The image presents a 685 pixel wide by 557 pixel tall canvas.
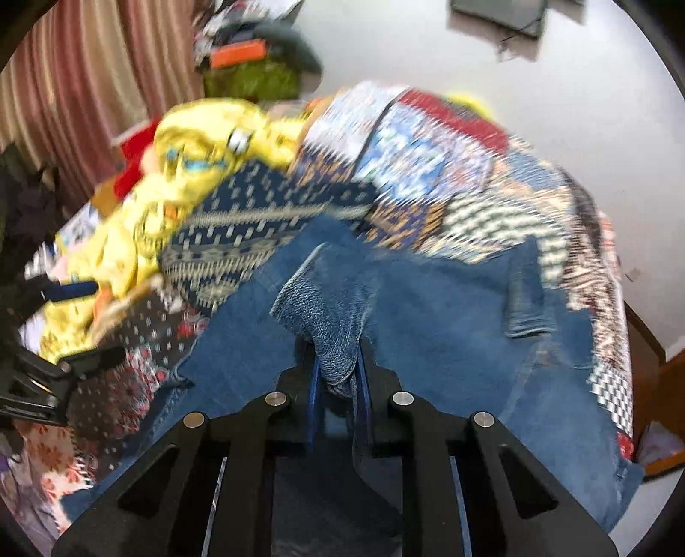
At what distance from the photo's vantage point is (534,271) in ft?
0.697

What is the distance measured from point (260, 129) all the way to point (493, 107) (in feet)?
3.614

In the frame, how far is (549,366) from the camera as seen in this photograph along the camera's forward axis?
0.579 ft

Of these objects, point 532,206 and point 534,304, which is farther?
point 532,206

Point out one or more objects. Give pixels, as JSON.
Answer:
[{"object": "curtain", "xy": [86, 86]}]

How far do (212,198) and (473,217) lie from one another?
35.9 centimetres

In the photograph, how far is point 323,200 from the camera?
36.1cm

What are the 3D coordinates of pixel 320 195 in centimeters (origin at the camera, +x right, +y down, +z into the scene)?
(-2.0, -12.7, 36.8)

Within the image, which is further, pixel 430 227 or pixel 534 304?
pixel 430 227

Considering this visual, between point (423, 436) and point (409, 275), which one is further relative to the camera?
point (409, 275)

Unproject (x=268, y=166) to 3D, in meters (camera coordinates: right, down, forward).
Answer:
(-0.100, -0.178, 0.368)

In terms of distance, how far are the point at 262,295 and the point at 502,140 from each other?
571 mm

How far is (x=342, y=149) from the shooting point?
41.0 cm

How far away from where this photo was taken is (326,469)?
0.150m

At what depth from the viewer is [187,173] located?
32.5cm

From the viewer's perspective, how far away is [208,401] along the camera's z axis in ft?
0.572

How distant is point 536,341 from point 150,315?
39.7 centimetres

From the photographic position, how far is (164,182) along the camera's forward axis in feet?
1.195
